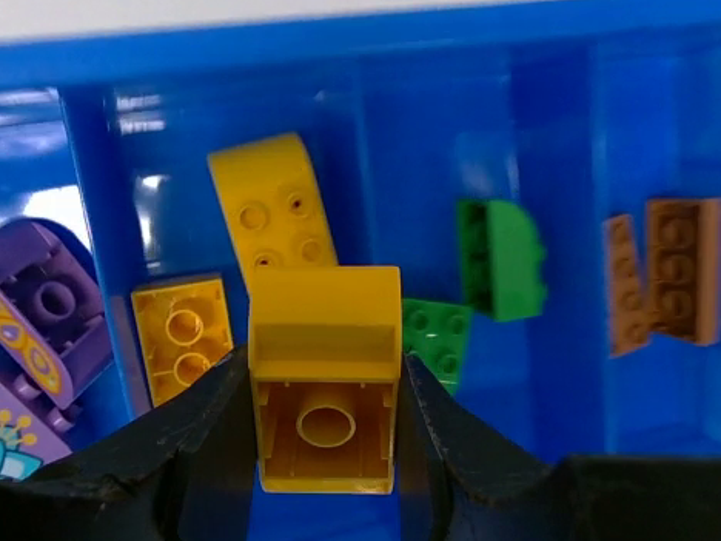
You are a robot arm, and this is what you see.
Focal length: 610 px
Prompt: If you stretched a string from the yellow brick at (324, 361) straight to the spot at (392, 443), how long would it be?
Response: The direct distance between the yellow brick at (324, 361) and the spot at (392, 443) works out to 26 millimetres.

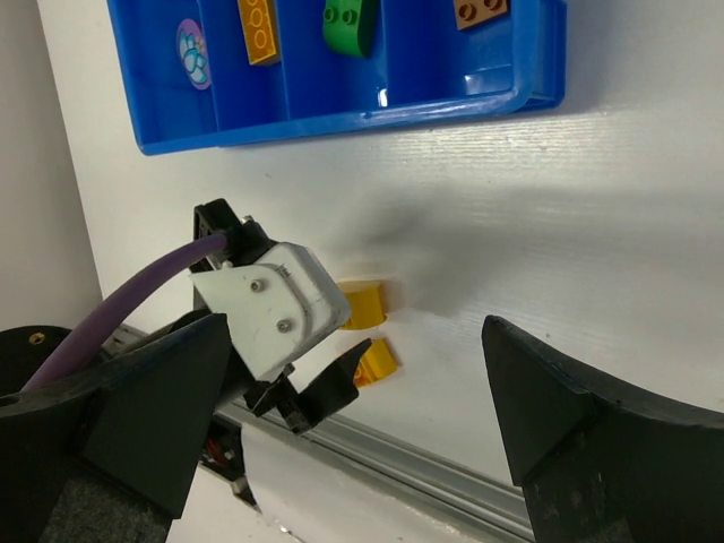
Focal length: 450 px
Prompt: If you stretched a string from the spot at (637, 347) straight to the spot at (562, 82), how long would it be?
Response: The direct distance between the spot at (637, 347) and the spot at (562, 82) works out to 167 millimetres.

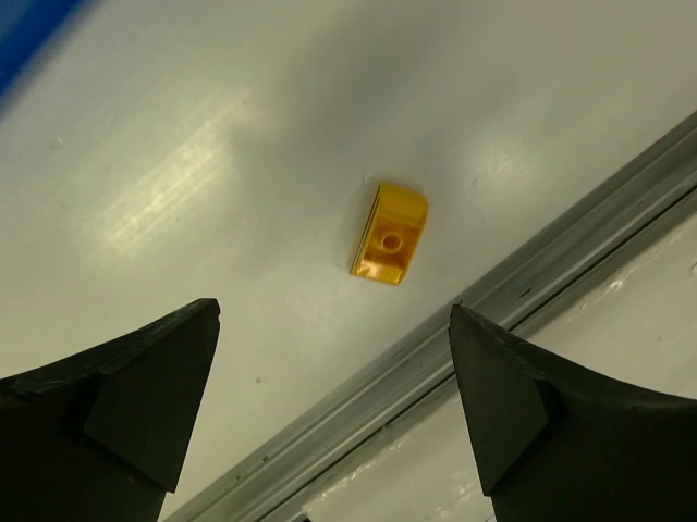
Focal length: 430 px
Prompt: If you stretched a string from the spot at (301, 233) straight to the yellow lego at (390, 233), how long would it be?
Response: The direct distance between the spot at (301, 233) and the yellow lego at (390, 233) works out to 57 millimetres.

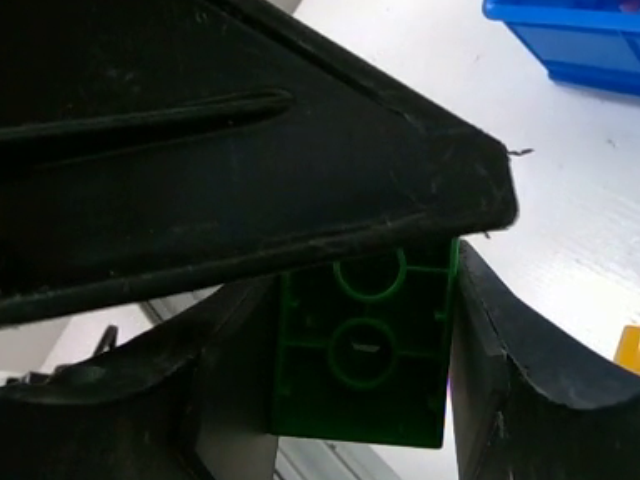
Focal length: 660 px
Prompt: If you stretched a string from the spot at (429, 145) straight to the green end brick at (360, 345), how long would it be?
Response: The direct distance between the spot at (429, 145) and the green end brick at (360, 345) works out to 48 millimetres.

